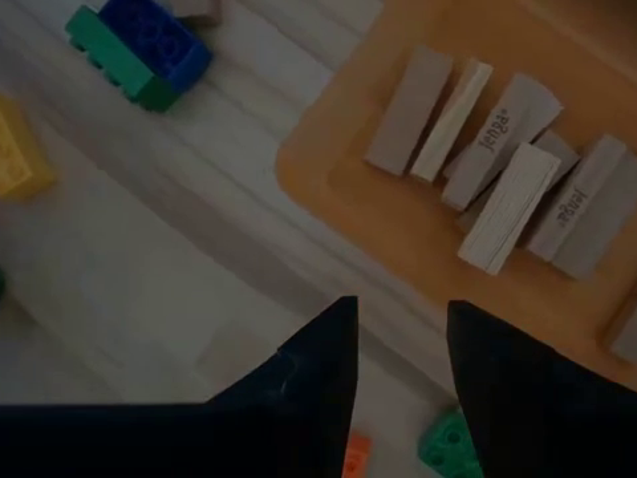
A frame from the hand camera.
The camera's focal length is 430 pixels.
Query: Can you tell how far the orange tray seen at (337,173) is from the camera?
A) 113.2 cm
B) 55.6 cm
C) 230.3 cm
D) 27.3 cm
Result: D) 27.3 cm
Query: Say whether the orange tray seen at (337,173) is left of the gripper.
A) Yes
B) No
Result: A) Yes
